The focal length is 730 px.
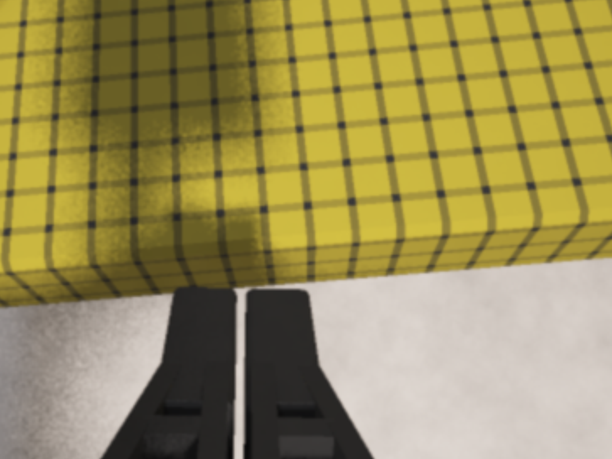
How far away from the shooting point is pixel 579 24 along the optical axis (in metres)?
0.177

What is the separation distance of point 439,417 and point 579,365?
18.6 centimetres

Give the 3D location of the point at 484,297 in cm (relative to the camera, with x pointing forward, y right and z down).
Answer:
(97.7, 22.9, 8.8)

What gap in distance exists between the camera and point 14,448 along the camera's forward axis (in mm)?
901

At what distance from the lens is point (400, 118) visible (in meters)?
0.168

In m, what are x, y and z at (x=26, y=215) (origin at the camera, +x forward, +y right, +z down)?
(0.159, -0.063, -0.003)

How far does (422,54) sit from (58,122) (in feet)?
0.287

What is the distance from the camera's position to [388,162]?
0.538 ft

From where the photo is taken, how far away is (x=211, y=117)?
168 millimetres

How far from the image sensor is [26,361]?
3.089 ft

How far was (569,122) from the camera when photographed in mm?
168

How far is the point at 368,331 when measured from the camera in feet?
3.147

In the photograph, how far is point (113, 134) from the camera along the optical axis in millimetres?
167

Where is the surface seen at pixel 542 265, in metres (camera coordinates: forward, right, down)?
(0.993, 0.306, 0.047)
